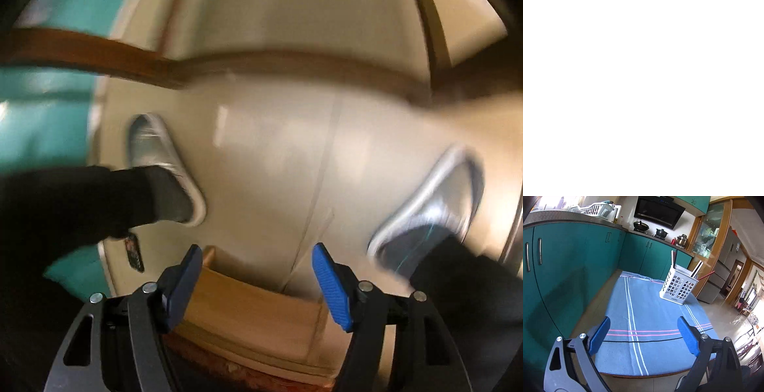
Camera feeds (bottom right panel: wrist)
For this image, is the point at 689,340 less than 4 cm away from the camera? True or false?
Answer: False
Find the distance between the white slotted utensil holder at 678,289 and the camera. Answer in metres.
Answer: 0.411 m
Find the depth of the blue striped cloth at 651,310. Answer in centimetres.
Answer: 35.3 cm
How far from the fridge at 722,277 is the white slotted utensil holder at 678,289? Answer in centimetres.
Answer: 187.7 cm
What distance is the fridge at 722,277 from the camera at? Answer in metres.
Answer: 1.454 m
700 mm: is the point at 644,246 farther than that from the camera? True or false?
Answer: True
